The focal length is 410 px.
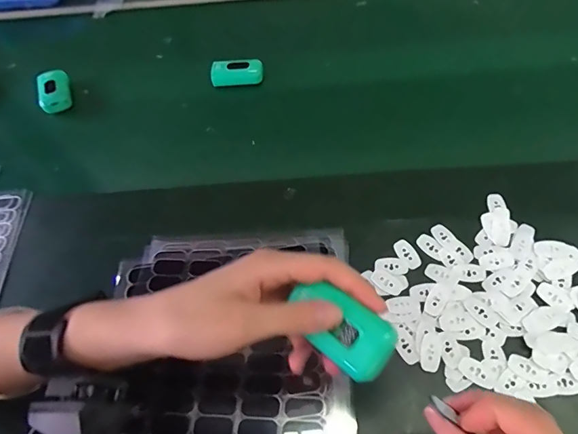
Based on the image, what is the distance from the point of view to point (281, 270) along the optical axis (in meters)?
0.241

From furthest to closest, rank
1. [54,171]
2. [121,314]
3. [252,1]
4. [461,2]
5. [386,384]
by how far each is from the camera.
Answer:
[252,1] → [461,2] → [54,171] → [386,384] → [121,314]

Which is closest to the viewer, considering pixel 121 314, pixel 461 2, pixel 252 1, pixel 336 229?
pixel 121 314

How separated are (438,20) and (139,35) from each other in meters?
0.466

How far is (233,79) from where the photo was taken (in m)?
0.557

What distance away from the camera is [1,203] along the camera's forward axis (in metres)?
0.472

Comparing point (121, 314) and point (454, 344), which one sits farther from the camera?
point (454, 344)

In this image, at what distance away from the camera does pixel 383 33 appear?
59.8 cm

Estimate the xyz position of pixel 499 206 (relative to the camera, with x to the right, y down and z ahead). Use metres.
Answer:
(0.211, -0.010, 0.393)

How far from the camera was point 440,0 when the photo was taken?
0.617m

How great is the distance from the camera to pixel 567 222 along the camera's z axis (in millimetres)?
373

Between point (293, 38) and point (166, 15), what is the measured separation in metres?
0.239

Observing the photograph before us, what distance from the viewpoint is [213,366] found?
0.344 metres

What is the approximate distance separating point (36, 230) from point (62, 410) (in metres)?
0.226

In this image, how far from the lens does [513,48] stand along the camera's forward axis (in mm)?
550

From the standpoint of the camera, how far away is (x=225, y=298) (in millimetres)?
229

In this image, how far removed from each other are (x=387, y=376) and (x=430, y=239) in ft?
0.443

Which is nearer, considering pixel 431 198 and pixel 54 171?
pixel 431 198

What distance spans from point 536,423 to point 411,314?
7.21 inches

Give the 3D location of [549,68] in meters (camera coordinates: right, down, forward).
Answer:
(0.352, -0.200, 0.524)

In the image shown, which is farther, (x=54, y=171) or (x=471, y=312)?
(x=54, y=171)

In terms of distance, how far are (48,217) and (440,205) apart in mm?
410

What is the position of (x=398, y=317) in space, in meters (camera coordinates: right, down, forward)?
(0.097, 0.089, 0.356)
